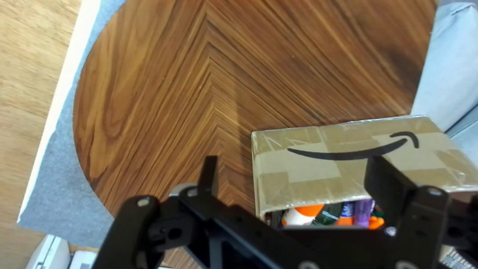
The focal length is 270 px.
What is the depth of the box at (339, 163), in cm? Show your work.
Physical span ≈ 19.5 cm
Edges: (253, 174), (459, 150)
Apparent span = sqrt((459 - 253)^2 + (174 - 150)^2) = 207 px
Distance from the camera = focal length * physical span / apparent span = 270 * 19.5 / 207 = 25.4 cm
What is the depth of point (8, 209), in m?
1.58
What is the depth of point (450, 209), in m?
0.11
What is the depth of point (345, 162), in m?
0.25
